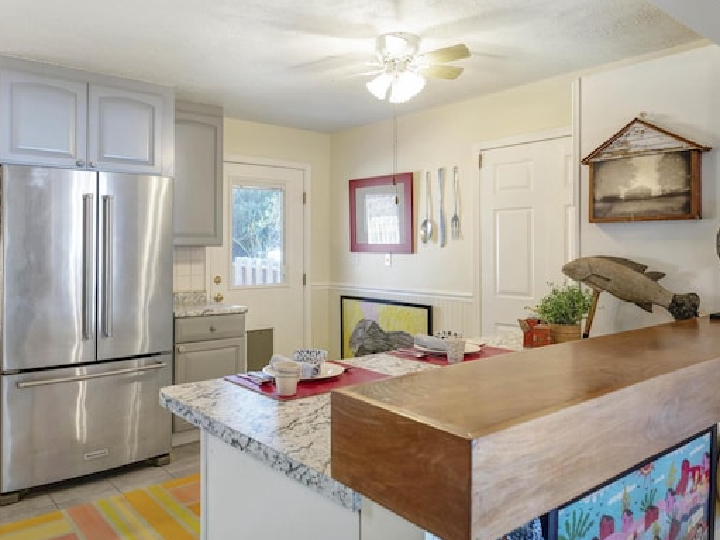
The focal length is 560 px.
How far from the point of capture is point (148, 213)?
10.5 feet

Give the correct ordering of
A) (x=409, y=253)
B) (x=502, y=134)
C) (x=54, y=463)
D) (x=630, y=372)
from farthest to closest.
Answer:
(x=409, y=253)
(x=502, y=134)
(x=54, y=463)
(x=630, y=372)

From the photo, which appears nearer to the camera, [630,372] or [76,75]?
[630,372]

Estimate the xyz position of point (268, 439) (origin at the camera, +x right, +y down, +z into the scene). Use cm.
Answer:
(-20, 37, 122)

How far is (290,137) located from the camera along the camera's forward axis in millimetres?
4697

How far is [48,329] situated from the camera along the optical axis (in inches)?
114

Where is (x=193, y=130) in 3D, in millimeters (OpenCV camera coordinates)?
(-1137, -953, 3791)

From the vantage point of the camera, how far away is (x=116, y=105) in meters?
3.20

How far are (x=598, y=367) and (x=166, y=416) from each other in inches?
114

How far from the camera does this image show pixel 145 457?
3.27m

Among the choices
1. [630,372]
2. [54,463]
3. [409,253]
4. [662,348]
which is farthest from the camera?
[409,253]

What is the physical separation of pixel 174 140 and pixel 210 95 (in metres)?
0.40

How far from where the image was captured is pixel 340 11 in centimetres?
239

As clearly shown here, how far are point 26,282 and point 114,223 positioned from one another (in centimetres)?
54

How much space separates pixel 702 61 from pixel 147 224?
276cm

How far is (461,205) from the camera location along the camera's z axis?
3945 mm

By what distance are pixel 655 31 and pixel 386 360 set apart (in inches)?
80.1

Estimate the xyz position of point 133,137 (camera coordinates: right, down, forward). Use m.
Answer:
(-1.34, -0.78, 3.25)

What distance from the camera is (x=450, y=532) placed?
619 mm

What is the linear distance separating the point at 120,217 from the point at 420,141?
7.23ft

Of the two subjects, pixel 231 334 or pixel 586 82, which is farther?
pixel 231 334

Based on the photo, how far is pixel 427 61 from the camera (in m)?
2.69
